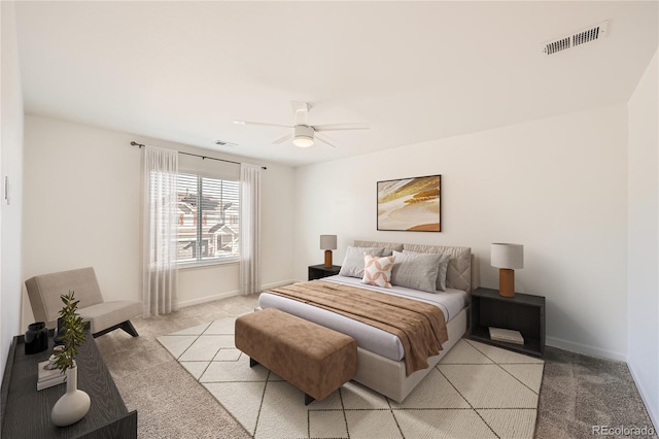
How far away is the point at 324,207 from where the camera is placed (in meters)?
5.47

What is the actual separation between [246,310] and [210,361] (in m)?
1.51

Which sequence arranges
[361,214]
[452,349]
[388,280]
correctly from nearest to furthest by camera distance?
[452,349], [388,280], [361,214]

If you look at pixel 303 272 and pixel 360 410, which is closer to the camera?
pixel 360 410

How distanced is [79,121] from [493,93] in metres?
4.58

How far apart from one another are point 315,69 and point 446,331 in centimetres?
267

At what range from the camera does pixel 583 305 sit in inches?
116

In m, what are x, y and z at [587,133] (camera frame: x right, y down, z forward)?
(2.68, -0.89, 2.93)

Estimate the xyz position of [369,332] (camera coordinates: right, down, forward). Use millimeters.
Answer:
(322, 916, 2289)

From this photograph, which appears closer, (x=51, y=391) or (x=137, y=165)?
(x=51, y=391)

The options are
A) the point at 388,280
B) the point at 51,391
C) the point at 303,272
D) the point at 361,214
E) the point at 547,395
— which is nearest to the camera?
the point at 51,391

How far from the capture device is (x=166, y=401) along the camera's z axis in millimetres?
2146

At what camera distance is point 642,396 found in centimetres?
217

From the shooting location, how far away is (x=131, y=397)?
218 centimetres

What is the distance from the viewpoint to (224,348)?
9.91ft

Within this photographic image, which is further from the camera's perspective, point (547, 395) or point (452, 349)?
point (452, 349)

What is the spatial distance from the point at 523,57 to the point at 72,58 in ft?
10.7

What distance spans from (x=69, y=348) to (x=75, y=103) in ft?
9.16

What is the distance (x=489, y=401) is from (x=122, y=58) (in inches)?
148

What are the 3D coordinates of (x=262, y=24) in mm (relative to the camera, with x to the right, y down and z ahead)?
(-408, -1181, 1705)

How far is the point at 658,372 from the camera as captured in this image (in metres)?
1.87

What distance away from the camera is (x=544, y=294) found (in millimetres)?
3172

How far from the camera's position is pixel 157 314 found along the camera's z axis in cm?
404
